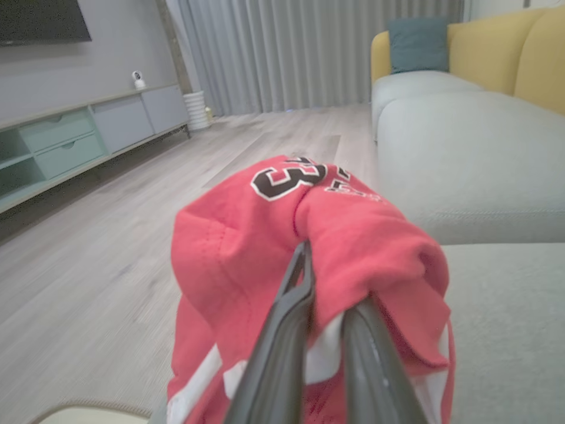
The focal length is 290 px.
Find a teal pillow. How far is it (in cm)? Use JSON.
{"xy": [416, 33], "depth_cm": 220.6}
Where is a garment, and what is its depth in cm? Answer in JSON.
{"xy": [293, 201], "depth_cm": 10.3}
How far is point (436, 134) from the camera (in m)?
0.76
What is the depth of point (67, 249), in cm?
119.0
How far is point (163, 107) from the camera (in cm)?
240.6
